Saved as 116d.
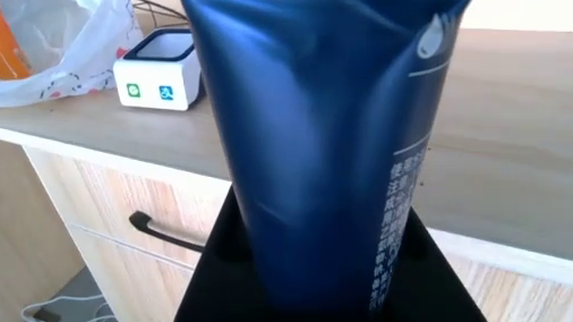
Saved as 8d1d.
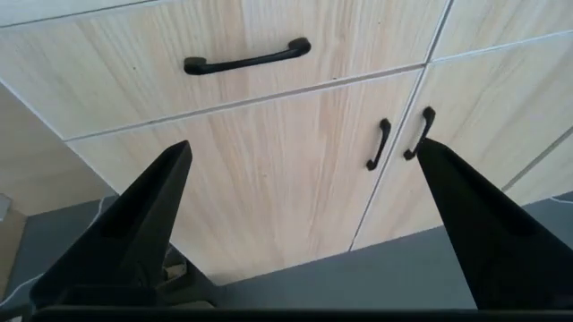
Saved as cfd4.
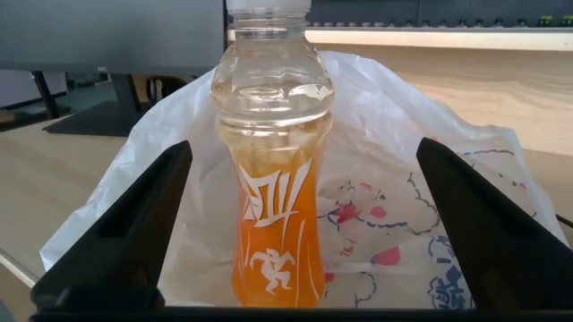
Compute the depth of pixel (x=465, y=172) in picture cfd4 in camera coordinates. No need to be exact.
I'd estimate 10cm.
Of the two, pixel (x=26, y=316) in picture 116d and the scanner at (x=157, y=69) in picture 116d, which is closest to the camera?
Should be the scanner at (x=157, y=69) in picture 116d.
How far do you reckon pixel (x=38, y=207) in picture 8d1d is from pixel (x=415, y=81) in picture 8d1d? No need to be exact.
Roughly 141cm in a straight line.
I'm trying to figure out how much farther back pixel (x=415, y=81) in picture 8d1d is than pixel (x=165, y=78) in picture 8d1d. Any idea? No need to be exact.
About 13cm.
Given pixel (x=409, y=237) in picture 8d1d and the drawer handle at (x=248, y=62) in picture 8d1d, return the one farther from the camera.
Farther: pixel (x=409, y=237) in picture 8d1d
